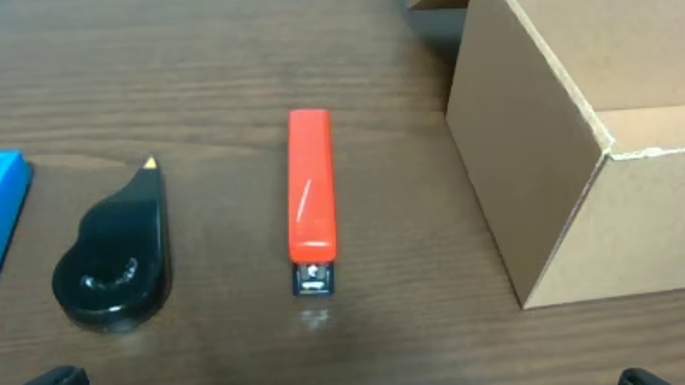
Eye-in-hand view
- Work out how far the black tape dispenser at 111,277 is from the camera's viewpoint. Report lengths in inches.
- ~9.1 in
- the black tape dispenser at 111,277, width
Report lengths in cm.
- ~5.6 cm
